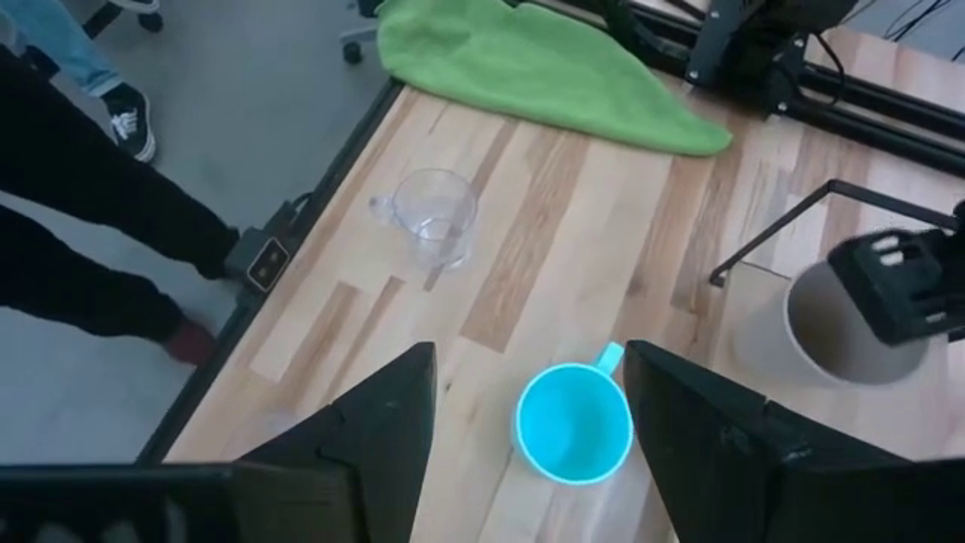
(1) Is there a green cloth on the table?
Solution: Yes, there is.
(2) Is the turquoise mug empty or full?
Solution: The turquoise mug looks empty.
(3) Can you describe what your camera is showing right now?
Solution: I'm looking down at a wooden table with several items on it, including a clear cup, a bright green cloth and some black metal equipment. My dark gripper fingers reach in from the bottom of the view. On the left, people's legs and feet can be seen on a grey floor.
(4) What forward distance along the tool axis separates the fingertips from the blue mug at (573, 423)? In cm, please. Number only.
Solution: 26.1
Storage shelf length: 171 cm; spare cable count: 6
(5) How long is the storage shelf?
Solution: The storage shelf is 171 cm long.
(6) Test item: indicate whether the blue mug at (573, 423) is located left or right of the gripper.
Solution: right
